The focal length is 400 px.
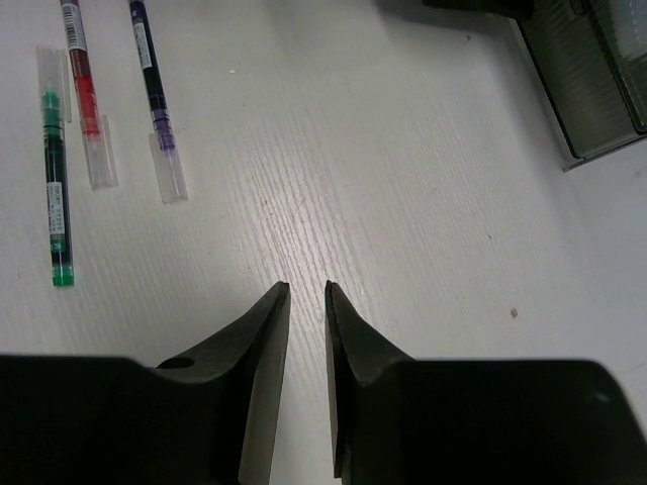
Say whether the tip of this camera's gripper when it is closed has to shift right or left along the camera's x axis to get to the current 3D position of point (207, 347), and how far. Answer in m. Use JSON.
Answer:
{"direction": "left", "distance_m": 0.019}

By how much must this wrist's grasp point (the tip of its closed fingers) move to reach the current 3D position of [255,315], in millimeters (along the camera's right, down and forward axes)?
(-13, 2, -41)

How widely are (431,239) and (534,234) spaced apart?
82 mm

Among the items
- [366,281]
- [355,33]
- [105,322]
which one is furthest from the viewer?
[355,33]

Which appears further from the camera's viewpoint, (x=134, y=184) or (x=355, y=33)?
(x=355, y=33)

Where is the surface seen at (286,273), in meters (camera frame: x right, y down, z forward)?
(-0.023, 0.015, 0.249)

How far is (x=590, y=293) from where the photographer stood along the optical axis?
0.956 ft

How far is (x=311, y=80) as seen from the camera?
0.27 m

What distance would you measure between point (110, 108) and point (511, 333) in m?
0.30

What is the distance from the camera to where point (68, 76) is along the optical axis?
238 millimetres

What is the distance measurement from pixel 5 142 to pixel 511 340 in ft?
1.12

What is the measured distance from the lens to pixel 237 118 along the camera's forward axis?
10.06 inches

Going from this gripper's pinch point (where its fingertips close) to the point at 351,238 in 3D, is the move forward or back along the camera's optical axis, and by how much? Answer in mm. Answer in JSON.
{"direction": "forward", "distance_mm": 111}

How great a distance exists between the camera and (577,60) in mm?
255

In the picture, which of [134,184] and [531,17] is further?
[531,17]

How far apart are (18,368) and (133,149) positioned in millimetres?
236

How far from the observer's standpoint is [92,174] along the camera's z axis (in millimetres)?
231

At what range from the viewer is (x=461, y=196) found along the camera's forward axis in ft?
0.92

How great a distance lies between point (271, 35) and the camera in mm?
268

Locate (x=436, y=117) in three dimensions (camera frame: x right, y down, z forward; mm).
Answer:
(81, -94, 284)

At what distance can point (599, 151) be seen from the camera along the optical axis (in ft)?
0.89

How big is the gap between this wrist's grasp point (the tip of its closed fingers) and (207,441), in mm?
95

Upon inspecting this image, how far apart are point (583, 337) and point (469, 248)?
0.361ft

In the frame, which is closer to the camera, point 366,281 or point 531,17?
point 366,281

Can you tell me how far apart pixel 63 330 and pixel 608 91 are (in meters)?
0.35

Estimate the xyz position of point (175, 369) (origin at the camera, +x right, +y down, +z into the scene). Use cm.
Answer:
(-2.7, 2.2, 7.2)

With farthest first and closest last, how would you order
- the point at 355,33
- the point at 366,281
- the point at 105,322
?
1. the point at 355,33
2. the point at 366,281
3. the point at 105,322
